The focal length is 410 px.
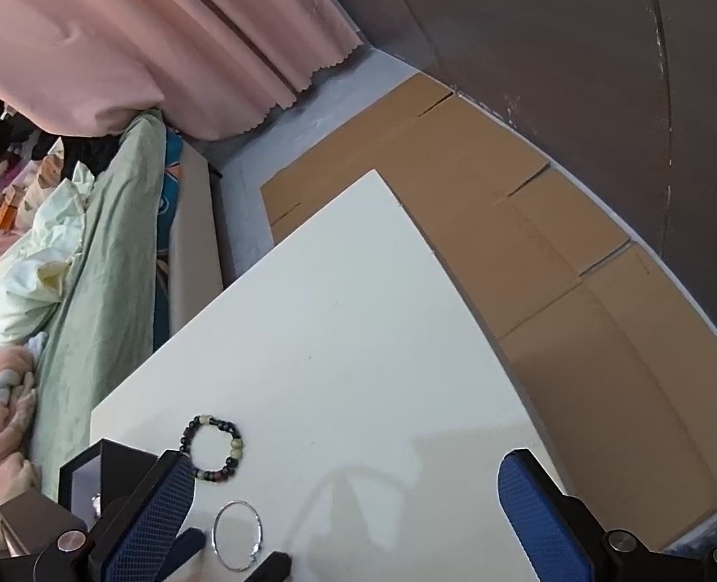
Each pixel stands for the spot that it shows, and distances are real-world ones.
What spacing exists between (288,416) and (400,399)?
3.17 inches

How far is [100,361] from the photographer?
0.506 metres

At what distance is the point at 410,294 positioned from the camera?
246mm

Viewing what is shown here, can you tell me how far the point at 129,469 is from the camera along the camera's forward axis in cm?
27.6

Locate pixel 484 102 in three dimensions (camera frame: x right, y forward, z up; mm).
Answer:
(308, 909, 472)

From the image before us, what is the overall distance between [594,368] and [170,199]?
3.447 feet

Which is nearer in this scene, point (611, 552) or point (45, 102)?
point (611, 552)

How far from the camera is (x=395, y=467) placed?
0.198m

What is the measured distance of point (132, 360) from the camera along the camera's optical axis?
0.562 m

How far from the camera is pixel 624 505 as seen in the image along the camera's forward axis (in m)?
0.420

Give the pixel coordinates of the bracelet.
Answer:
[236, 444]

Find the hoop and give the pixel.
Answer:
(216, 536)

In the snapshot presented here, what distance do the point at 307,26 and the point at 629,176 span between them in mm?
1231

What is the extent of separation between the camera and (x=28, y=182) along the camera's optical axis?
1.410 m

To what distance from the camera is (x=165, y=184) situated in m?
1.041

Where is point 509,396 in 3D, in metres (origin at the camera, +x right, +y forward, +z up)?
(0.073, 0.183, -0.049)

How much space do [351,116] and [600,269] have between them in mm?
949

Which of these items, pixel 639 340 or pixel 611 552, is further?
pixel 639 340
